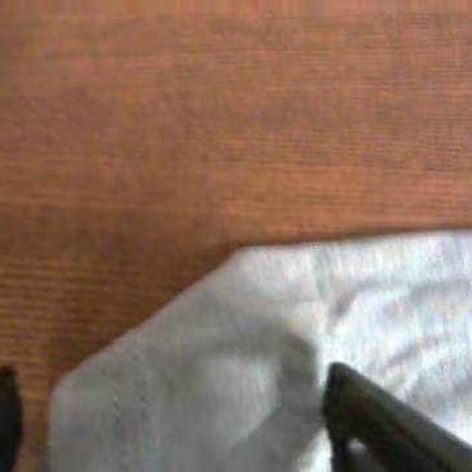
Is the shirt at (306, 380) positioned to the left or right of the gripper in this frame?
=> right
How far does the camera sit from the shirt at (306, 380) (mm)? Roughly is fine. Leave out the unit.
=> 100
